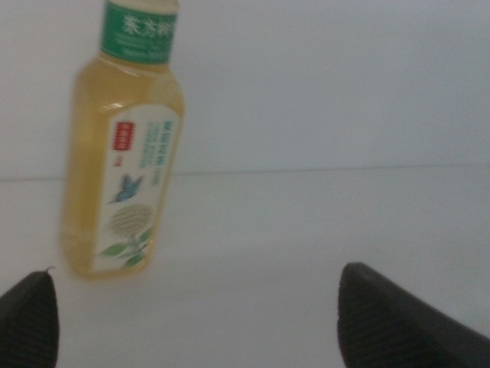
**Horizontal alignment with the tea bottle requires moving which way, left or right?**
left

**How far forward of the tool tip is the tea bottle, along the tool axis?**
15.1 centimeters

